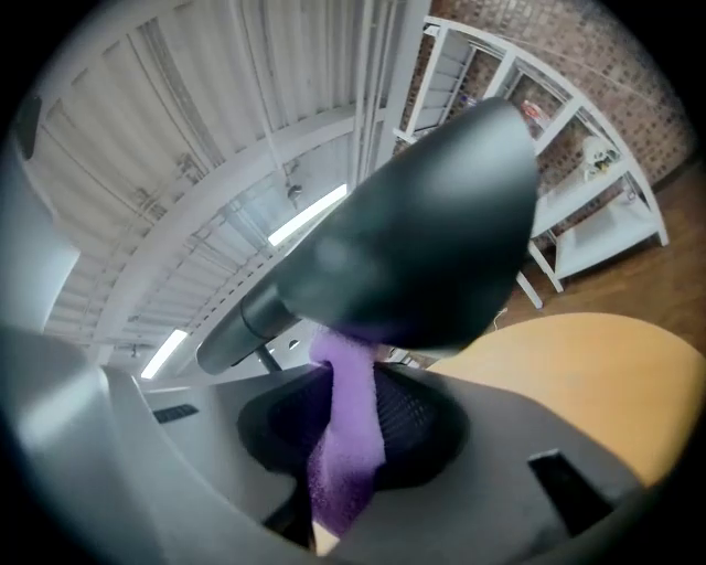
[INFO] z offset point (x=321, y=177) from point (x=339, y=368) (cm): 217
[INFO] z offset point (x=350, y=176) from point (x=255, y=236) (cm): 46
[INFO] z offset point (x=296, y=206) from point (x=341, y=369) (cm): 182
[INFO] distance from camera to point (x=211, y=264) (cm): 189
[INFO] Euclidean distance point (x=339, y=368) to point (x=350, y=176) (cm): 318
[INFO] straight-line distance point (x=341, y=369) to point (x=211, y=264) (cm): 268
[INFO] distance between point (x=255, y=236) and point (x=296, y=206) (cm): 84
